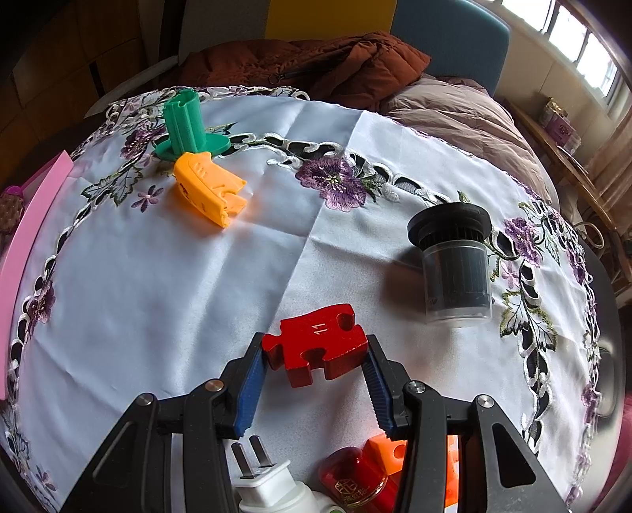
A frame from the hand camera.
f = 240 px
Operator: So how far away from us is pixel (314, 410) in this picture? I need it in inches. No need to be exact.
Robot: 4 in
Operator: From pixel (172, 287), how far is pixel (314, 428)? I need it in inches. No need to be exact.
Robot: 4 in
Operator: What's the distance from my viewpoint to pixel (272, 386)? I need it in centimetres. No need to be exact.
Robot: 11 cm
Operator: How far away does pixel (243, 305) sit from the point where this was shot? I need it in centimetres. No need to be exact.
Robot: 13 cm
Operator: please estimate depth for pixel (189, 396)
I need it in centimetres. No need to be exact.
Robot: 7 cm
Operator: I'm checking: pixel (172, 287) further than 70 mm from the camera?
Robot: Yep
